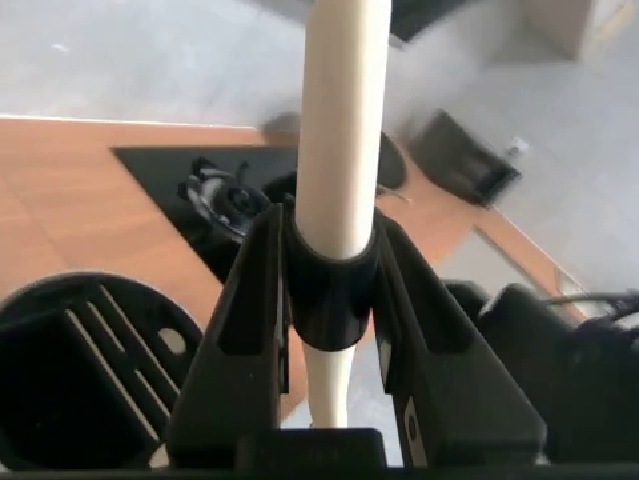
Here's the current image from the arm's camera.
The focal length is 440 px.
How far does the camera sit from point (84, 324)? Reply in plain English.
About 25.2 cm from the camera.

Guess how far the holder at (28, 360) is from the lens. Reply in plain English.
21.7 cm, roughly.

What distance is point (499, 63) from the camera at? Reply in plain English.
168.1 cm from the camera.

